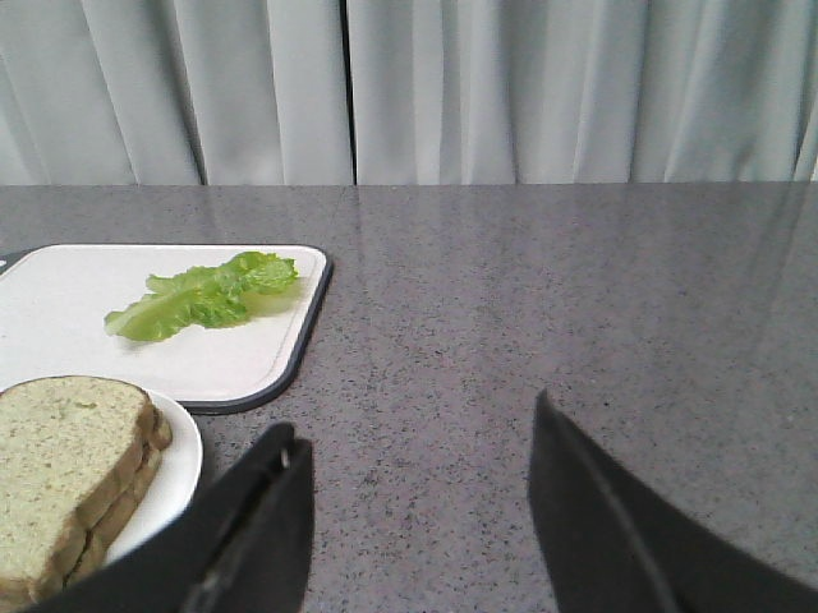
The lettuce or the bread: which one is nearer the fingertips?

The bread is closer.

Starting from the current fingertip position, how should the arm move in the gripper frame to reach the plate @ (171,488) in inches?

The plate @ (171,488) is 5 in left, 6 in down and 8 in forward.

